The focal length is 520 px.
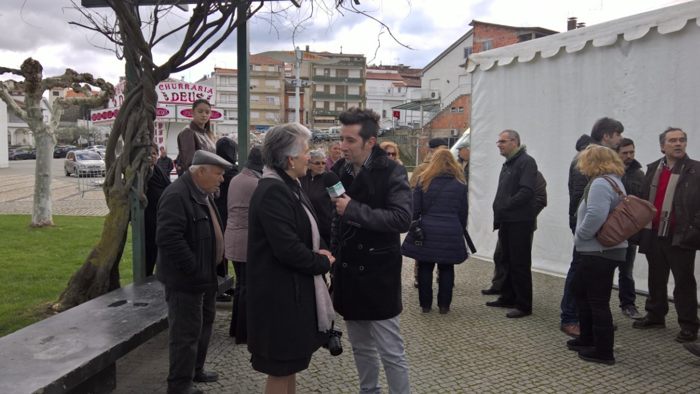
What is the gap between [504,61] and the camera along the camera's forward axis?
8.08 meters

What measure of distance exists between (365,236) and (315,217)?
1.14 feet

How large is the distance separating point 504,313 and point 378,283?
10.9 feet

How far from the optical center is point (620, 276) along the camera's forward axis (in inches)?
232

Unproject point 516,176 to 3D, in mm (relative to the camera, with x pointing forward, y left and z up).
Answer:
(5840, -1868, 232)

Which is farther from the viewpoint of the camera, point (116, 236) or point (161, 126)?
point (161, 126)

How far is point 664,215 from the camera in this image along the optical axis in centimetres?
510

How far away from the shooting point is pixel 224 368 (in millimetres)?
4366

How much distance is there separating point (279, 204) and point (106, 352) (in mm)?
1642

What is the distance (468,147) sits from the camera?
10406 millimetres

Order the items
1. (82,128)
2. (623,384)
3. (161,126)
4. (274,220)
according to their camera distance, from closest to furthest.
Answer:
(274,220) → (623,384) → (161,126) → (82,128)

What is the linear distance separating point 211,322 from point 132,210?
1872 mm

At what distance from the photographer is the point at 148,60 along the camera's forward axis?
503 cm

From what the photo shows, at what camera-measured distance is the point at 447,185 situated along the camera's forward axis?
5858 mm

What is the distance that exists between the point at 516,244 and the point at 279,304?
3.82 meters

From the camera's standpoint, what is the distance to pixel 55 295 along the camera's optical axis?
617 centimetres

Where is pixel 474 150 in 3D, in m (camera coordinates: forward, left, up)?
(8.82, -2.10, 0.79)

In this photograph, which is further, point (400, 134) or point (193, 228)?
point (400, 134)

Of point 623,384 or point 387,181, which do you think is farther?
point 623,384

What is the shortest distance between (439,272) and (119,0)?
427 centimetres

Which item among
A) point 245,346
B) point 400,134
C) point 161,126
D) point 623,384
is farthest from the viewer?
point 400,134

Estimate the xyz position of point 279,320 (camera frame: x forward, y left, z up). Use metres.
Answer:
(2.78, 0.38, -0.66)

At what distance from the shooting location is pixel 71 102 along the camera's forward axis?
10868mm
